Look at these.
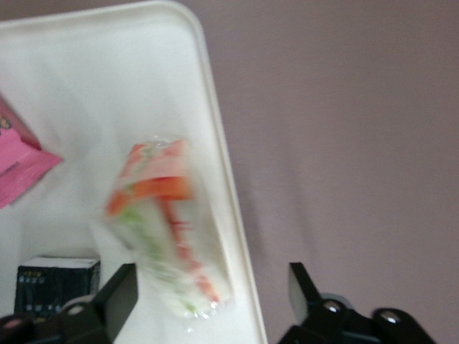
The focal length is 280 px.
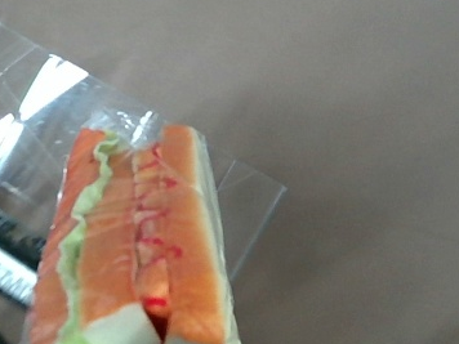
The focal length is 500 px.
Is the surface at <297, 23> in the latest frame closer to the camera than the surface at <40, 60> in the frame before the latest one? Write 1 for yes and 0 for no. 0
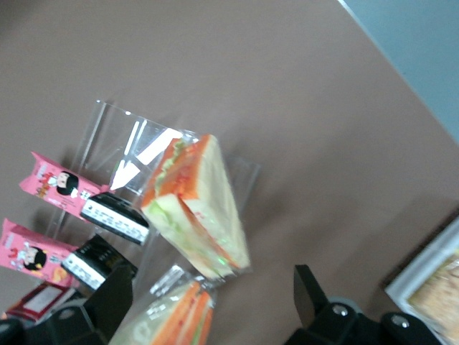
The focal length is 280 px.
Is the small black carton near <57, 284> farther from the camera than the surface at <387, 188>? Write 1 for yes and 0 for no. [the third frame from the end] 0
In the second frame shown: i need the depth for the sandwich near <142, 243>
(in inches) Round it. Approximately 5 inches.
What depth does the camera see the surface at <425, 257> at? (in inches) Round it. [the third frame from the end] Approximately 10 inches.
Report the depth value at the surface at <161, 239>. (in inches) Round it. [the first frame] Approximately 7 inches.
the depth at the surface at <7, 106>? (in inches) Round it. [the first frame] Approximately 9 inches.
